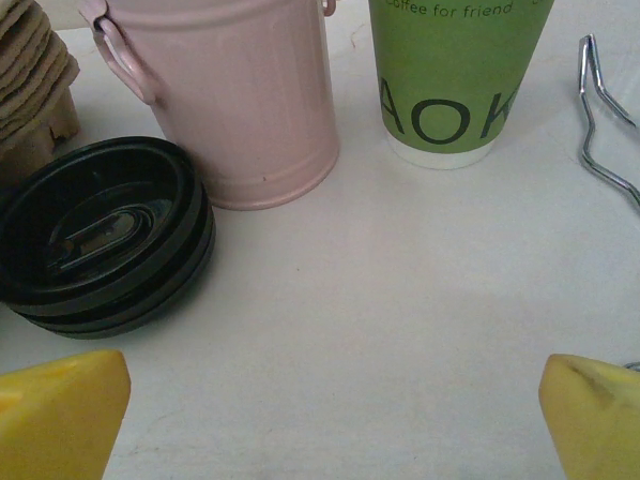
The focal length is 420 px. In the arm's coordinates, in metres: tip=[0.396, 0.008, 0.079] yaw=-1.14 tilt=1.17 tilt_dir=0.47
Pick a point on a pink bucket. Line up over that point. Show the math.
Pink bucket: at (218, 46)
Going straight down, the gripper lands at: (351, 445)
Error right in the picture: about -0.041 m
Error up in the picture: about 0.111 m
Picture right, in the arm's axes = (cos(yaw), sin(yaw)) = (cos(-1.14), sin(-1.14)) = (0.418, -0.909)
Picture up, in the arm's axes = (-sin(yaw), cos(yaw)) = (0.909, 0.418)
Move = error right * picture right + error up * picture up = -0.041 * (0.418, -0.909) + 0.111 * (0.909, 0.418) = (0.084, 0.084) m
Target = tip + move = (0.396, 0.008) + (0.084, 0.084) = (0.480, 0.092) m
Length of the move = sqrt(0.084^2 + 0.084^2) = 0.119 m
Already lined up (within 0.02 m)? 0.119 >= 0.02, so no
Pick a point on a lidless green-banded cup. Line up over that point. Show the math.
Lidless green-banded cup: at (456, 29)
Going straight down, the gripper lands at: (351, 445)
Error right in the picture: about 0.047 m
Error up in the picture: about 0.124 m
Picture right, in the arm's axes = (cos(yaw), sin(yaw)) = (cos(-1.14), sin(-1.14)) = (0.418, -0.909)
Picture up, in the arm's axes = (-sin(yaw), cos(yaw)) = (0.909, 0.418)
Move = error right * picture right + error up * picture up = 0.047 * (0.418, -0.909) + 0.124 * (0.909, 0.418) = (0.132, 0.009) m
Target = tip + move = (0.396, 0.008) + (0.132, 0.009) = (0.528, 0.017) m
Length of the move = sqrt(0.132^2 + 0.009^2) = 0.132 m
Already lined up (within 0.02 m)? 0.132 >= 0.02, so no
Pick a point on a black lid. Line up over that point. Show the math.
Black lid: at (104, 233)
Going straight down, the gripper lands at: (351, 445)
Error right in the picture: about -0.106 m
Error up in the picture: about 0.081 m
Picture right, in the arm's axes = (cos(yaw), sin(yaw)) = (cos(-1.14), sin(-1.14)) = (0.418, -0.909)
Picture up, in the arm's axes = (-sin(yaw), cos(yaw)) = (0.909, 0.418)
Move = error right * picture right + error up * picture up = -0.106 * (0.418, -0.909) + 0.081 * (0.909, 0.418) = (0.029, 0.130) m
Target = tip + move = (0.396, 0.008) + (0.029, 0.130) = (0.425, 0.138) m
Length of the move = sqrt(0.029^2 + 0.130^2) = 0.133 m
Already lined up (within 0.02 m)? 0.133 >= 0.02, so no
